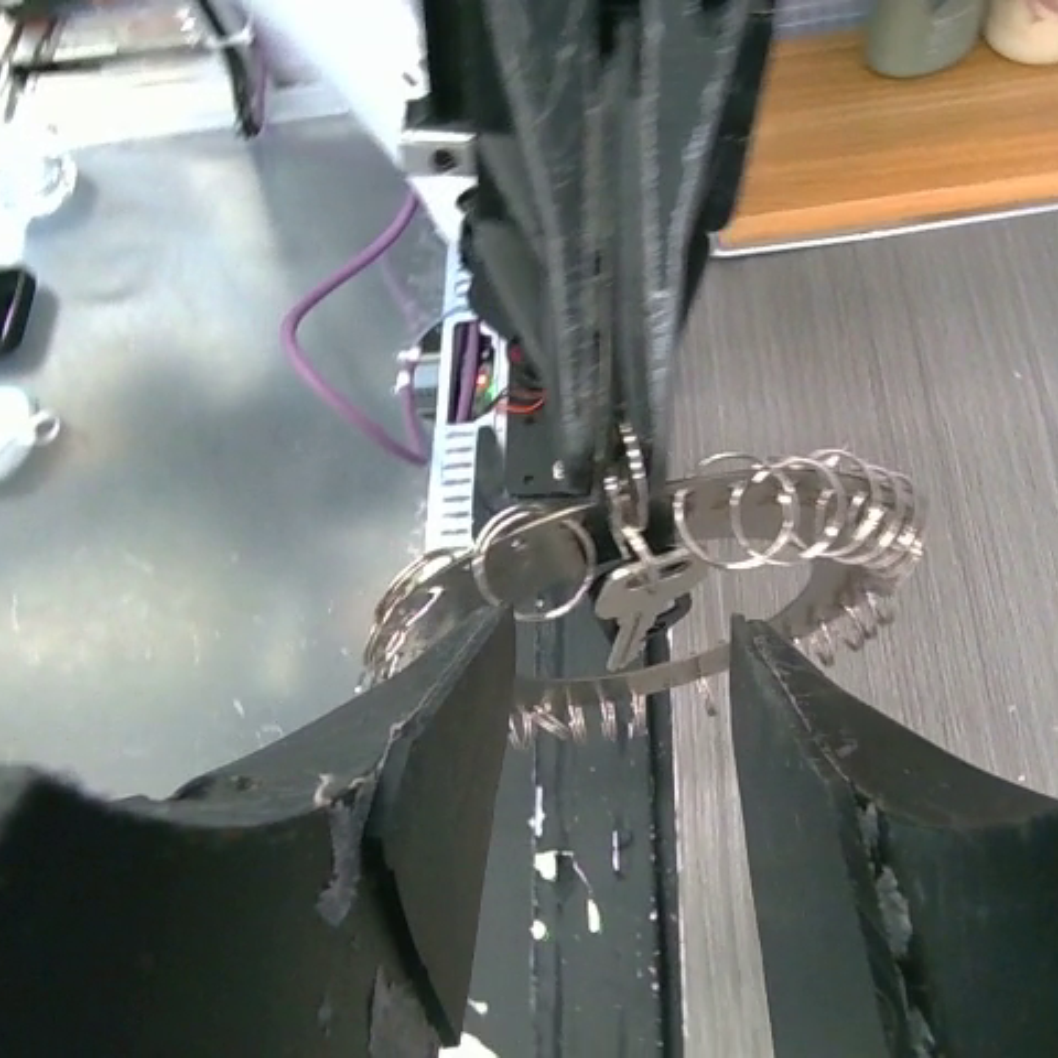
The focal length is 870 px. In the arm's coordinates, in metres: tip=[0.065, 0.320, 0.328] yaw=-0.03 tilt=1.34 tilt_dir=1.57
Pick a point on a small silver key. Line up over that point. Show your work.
Small silver key: pixel (642, 594)
Going straight down, the gripper lands at: (692, 843)
Error right in the picture ~ 0.003 m
Error up in the picture ~ 0.014 m
Picture right, in the arm's axes = (cos(yaw), sin(yaw)) = (cos(-0.03), sin(-0.03)) = (1.000, -0.030)
Picture up, in the arm's axes = (-sin(yaw), cos(yaw)) = (0.030, 1.000)
Move = error right * picture right + error up * picture up = 0.003 * (1.000, -0.030) + 0.014 * (0.030, 1.000) = (0.003, 0.014) m
New position = tip + move = (0.065, 0.320) + (0.003, 0.014) = (0.068, 0.334) m
Length of the move = sqrt(0.003**2 + 0.014**2) = 0.014 m
Lined up before moving (within 0.02 m)? 0.014 < 0.02, so yes
